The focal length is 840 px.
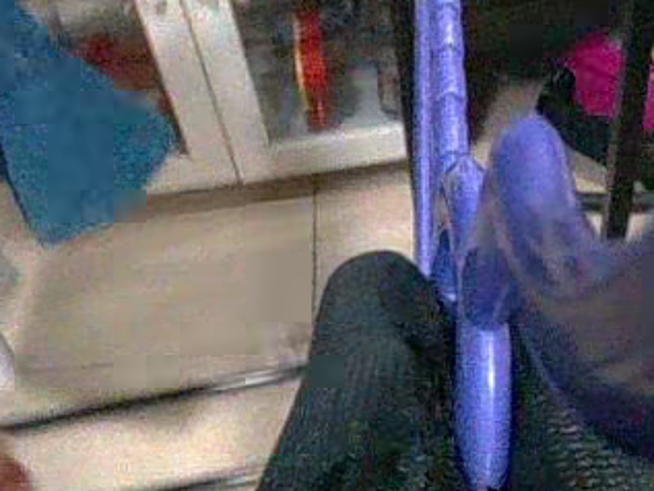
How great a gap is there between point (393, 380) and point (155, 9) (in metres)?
1.108

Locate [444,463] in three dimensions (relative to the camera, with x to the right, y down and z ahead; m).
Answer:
(0.009, 0.016, 0.063)

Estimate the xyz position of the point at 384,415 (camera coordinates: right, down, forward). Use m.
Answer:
(0.004, 0.013, 0.064)

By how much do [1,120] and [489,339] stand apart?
0.563m

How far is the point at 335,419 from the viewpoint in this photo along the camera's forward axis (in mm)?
65

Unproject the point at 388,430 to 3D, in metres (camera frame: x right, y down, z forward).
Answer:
(0.005, 0.014, 0.063)

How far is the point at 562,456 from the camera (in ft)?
0.205

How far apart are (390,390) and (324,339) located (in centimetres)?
1.0

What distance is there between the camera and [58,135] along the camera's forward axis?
591 mm

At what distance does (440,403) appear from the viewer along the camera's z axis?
0.221 feet

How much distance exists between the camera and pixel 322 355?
0.072 meters

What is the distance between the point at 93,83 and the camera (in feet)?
1.914

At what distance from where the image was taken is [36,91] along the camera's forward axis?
1.879 feet

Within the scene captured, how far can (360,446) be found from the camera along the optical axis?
0.062 meters

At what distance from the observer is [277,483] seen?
6.3 cm
